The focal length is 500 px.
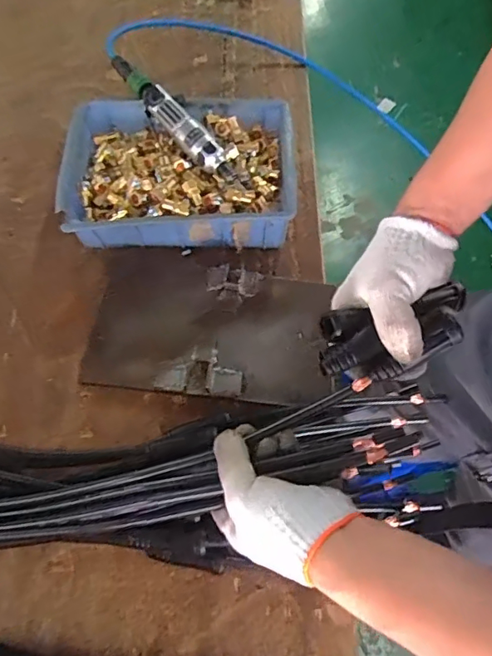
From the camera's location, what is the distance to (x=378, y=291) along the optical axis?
0.397m

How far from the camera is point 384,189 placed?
171.1 cm

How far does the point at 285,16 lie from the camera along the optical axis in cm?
91.7

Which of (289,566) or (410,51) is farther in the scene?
(410,51)

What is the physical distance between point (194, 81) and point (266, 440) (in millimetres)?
676

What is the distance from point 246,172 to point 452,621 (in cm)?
54.1

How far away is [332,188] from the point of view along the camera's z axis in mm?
1721

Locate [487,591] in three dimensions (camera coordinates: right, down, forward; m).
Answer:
(0.147, 0.161, 0.306)

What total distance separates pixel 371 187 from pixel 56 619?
1.569 metres

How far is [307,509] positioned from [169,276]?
0.393 m

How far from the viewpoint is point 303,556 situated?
0.350m

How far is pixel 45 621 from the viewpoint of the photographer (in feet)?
1.660

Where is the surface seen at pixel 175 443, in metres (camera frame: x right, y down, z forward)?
(-0.077, 0.128, 0.554)

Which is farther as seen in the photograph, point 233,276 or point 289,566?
point 233,276

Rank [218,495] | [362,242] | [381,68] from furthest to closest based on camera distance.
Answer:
[381,68]
[362,242]
[218,495]

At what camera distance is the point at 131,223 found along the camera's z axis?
2.001 feet

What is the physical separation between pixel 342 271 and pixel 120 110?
103.0cm

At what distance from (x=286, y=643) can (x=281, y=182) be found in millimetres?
529

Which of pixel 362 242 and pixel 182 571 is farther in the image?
pixel 362 242

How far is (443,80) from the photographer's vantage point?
6.421 feet

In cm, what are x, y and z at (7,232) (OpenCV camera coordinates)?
(-33.3, -13.4, 70.2)

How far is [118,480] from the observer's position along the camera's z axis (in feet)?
1.535

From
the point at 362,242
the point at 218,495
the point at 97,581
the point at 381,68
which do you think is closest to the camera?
the point at 218,495
